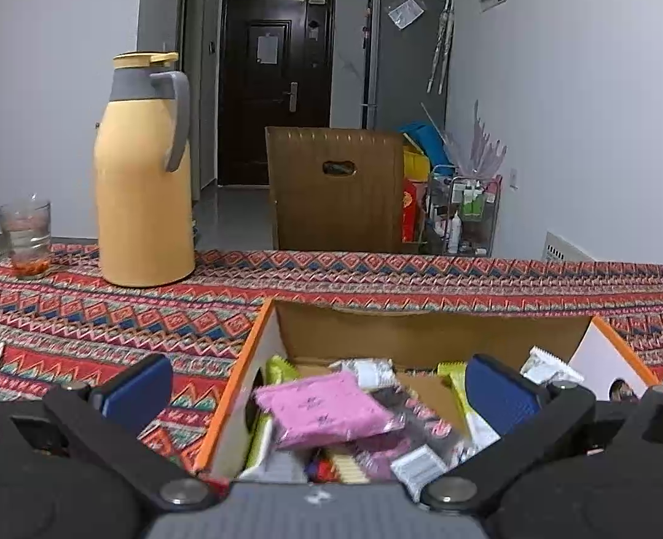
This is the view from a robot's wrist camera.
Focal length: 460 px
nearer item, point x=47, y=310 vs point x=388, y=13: point x=47, y=310
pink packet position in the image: x=325, y=409
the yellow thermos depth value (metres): 0.534
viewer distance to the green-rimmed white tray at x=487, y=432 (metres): Can't see any green-rimmed white tray
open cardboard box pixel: x=426, y=335
